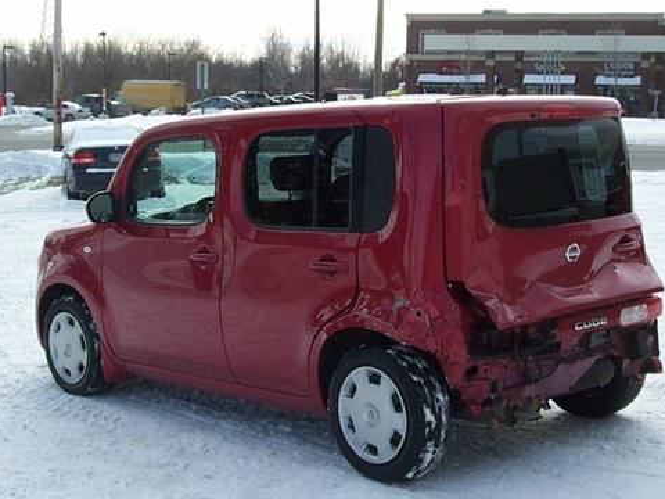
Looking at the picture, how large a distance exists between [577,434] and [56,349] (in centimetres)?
324

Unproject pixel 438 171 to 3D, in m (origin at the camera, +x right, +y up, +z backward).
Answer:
(0.46, 0.34, -4.04)

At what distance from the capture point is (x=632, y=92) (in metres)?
59.2

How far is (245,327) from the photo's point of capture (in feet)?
15.6

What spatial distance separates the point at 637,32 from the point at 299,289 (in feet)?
200

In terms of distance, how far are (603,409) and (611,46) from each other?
181 ft

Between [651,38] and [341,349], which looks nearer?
[341,349]

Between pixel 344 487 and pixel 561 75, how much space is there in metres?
55.9

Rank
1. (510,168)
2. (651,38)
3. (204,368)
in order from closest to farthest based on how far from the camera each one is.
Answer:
(510,168) → (204,368) → (651,38)

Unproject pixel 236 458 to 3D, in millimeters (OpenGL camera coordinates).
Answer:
(-480, -1040, -4664)

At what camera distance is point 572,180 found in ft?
14.4

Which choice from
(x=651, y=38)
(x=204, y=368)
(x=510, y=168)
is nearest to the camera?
(x=510, y=168)

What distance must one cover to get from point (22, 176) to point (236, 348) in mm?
17456

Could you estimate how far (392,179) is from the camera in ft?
13.7

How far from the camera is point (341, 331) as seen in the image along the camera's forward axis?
14.3 ft

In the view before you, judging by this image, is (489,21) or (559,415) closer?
(559,415)

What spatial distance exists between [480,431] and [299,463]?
3.27ft

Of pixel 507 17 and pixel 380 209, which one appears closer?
pixel 380 209

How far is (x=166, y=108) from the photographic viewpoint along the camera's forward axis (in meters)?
64.8

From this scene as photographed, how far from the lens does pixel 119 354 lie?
5556 mm

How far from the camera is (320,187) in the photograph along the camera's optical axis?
4.47 meters

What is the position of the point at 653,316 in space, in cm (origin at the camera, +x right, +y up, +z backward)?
(162, -34, -468)

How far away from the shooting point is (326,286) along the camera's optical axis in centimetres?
438
